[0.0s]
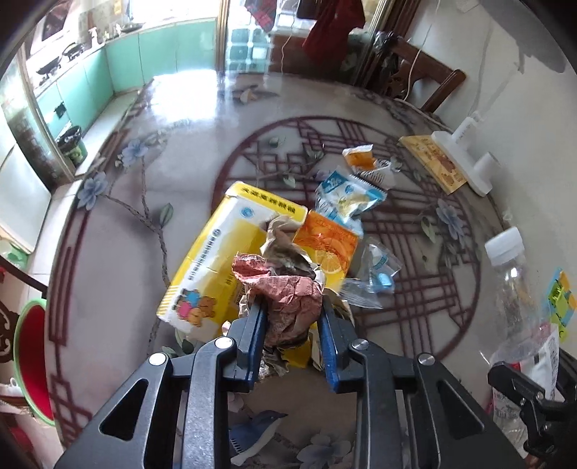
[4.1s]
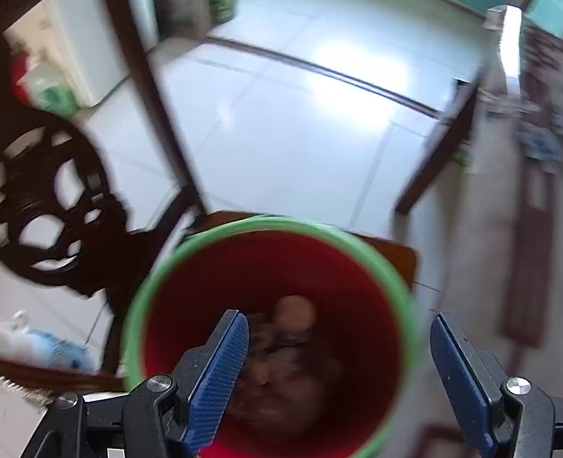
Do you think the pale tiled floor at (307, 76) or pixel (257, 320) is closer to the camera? pixel (257, 320)
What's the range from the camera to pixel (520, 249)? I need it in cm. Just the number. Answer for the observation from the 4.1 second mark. 21.6
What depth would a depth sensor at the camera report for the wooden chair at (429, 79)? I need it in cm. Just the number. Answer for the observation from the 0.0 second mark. 51.0
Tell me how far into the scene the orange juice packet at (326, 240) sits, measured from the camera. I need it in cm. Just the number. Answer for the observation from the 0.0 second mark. 20.0
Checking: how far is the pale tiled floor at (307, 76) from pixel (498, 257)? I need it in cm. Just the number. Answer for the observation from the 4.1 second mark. 133.7
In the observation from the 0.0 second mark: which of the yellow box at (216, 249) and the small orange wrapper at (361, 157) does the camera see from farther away small orange wrapper
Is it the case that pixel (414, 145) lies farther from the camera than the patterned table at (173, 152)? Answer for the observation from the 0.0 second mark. Yes
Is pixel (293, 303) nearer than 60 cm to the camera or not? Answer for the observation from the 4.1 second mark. Yes
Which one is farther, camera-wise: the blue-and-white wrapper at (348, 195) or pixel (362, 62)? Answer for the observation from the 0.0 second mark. pixel (362, 62)
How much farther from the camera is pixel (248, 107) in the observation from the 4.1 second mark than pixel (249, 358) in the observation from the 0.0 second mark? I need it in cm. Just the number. 119.7
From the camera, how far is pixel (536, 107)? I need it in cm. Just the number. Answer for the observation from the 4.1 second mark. 29.3
